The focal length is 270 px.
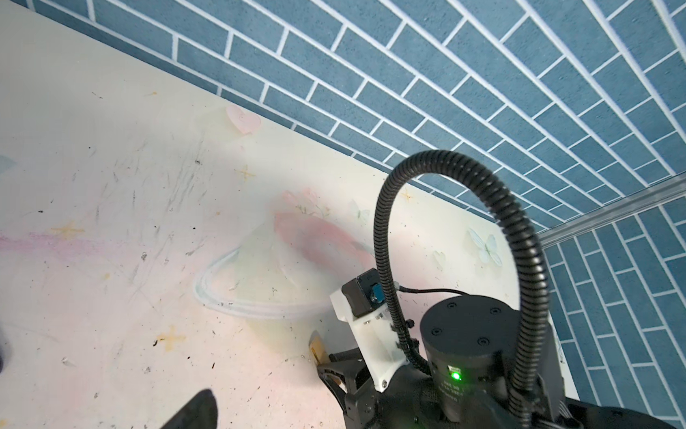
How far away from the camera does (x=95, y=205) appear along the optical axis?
27.5 centimetres

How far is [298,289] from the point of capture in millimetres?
349

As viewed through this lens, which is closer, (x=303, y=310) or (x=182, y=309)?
(x=182, y=309)

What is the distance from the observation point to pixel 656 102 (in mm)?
462

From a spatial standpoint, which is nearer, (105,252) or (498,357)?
(498,357)

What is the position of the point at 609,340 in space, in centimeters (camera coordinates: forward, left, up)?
(62.7, -62.5, -27.5)

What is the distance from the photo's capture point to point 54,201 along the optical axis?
0.851 feet

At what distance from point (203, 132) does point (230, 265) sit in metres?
0.184

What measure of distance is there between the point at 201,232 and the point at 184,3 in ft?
0.841

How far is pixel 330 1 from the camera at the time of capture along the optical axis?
1.138 ft

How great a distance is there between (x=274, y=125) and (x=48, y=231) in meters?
0.305

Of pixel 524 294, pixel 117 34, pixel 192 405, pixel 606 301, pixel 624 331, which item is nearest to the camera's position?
pixel 192 405

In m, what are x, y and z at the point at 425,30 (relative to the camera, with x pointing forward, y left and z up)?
(0.373, -0.104, 0.217)

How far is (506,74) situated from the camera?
1.383 feet

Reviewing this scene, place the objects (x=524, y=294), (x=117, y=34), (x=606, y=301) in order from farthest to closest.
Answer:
(x=606, y=301)
(x=117, y=34)
(x=524, y=294)

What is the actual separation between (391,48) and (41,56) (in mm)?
414

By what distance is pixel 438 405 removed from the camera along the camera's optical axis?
0.160 meters

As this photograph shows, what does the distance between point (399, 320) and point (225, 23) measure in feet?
1.282

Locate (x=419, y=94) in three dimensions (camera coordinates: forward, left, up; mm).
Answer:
(444, -117, 171)

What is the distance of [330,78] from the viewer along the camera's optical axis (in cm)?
42.3

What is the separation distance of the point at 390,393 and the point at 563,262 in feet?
2.607

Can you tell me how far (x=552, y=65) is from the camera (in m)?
0.413

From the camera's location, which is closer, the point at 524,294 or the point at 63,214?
the point at 524,294
